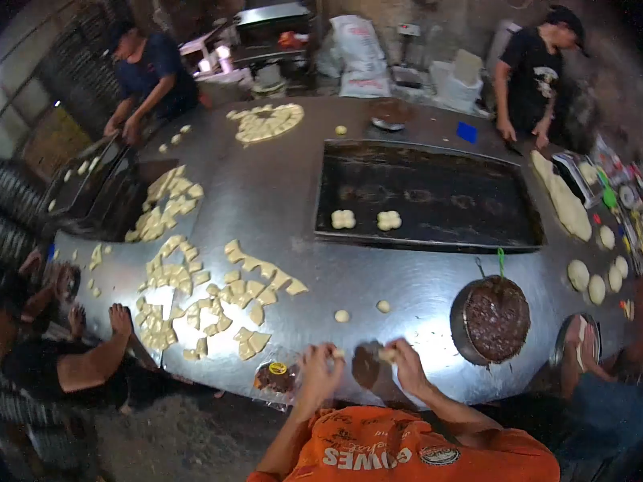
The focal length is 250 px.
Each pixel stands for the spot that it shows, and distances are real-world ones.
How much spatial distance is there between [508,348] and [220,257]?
88.6 cm

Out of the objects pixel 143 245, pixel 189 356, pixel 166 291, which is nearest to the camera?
pixel 189 356

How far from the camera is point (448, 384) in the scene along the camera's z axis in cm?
51.4

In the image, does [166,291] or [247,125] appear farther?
[247,125]

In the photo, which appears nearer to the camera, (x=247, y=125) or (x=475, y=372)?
(x=475, y=372)

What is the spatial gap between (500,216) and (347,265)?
54.7 centimetres

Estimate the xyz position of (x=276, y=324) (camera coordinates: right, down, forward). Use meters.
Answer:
(-0.116, 0.218, 0.612)

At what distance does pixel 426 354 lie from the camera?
557mm

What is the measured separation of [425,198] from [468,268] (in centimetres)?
25.6

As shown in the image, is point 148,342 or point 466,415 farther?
point 148,342

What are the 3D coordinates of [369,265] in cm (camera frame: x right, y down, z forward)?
(13.2, 6.8, 67.3)

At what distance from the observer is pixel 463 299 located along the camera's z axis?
0.572 metres

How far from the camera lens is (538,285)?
1.930 ft

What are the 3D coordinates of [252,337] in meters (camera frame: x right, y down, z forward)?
(-0.178, 0.249, 0.586)

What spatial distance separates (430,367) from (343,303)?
29.6 centimetres

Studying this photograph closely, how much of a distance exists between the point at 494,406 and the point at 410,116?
1.118 m

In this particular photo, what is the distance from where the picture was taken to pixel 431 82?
2197 millimetres

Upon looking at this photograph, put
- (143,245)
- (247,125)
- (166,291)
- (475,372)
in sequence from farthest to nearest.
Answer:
(247,125) > (143,245) > (166,291) > (475,372)

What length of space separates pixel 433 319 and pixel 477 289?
150mm

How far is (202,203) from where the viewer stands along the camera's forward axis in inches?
31.51

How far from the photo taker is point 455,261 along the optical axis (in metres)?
0.656

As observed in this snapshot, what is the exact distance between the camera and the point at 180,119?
1.064 m

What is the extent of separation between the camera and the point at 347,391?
52.2cm
